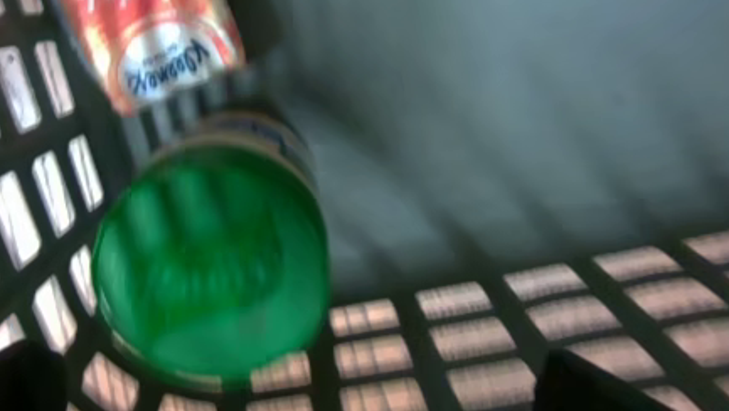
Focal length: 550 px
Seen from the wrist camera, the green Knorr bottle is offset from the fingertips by 2.1 cm left.
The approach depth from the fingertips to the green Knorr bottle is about 5.0 cm.
